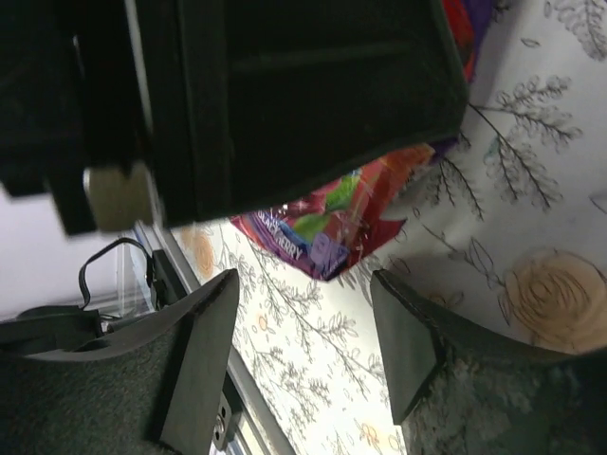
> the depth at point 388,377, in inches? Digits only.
4.8
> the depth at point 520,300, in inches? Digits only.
4.3
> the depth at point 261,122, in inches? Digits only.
2.5
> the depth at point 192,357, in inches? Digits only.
3.5
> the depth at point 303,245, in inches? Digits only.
5.8
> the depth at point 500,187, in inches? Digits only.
4.3
